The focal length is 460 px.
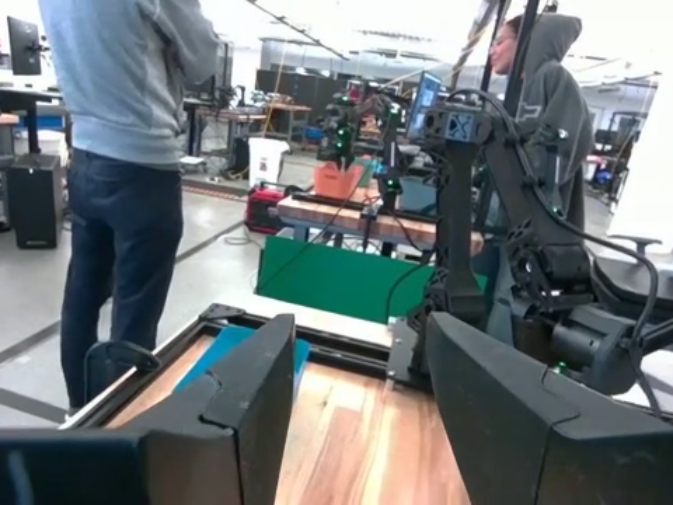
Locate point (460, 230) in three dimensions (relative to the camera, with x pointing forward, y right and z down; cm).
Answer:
(64.2, 17.4, -3.1)

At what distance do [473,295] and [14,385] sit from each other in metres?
2.031

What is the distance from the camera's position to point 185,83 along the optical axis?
4.225 ft

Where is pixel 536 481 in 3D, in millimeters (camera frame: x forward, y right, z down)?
(64, 28, 32)

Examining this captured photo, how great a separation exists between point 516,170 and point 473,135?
7.9cm

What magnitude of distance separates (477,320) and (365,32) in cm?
502.6

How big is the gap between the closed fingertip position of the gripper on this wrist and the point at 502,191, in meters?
0.493

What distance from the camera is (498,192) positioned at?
22.05 inches

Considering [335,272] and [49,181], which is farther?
[49,181]

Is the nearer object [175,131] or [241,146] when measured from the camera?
[175,131]

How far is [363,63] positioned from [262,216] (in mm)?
2279

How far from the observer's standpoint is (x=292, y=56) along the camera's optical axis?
5205mm

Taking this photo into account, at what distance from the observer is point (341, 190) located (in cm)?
189.1

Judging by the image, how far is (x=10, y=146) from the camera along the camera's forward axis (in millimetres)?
3509

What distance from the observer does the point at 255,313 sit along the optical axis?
804mm

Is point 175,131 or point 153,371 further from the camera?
point 175,131

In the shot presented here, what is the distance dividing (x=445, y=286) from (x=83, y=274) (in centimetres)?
117.7

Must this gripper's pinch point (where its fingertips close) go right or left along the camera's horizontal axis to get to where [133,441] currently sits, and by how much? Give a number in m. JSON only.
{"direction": "left", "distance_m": 0.022}

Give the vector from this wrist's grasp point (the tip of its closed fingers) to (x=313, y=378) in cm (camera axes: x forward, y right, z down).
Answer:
(56.4, -4.2, 16.7)

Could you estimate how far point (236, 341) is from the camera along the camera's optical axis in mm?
640

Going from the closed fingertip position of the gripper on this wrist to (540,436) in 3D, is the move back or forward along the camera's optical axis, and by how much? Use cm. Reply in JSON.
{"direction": "back", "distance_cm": 4.7}

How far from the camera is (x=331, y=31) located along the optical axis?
5.039 m

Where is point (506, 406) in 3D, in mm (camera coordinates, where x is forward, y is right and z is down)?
(71, 26, 24)

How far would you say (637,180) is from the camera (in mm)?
3961

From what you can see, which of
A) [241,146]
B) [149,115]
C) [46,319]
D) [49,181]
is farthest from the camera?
[241,146]

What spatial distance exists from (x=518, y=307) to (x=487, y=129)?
226 millimetres

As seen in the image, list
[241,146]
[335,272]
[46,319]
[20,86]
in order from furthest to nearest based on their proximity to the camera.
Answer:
1. [241,146]
2. [20,86]
3. [46,319]
4. [335,272]
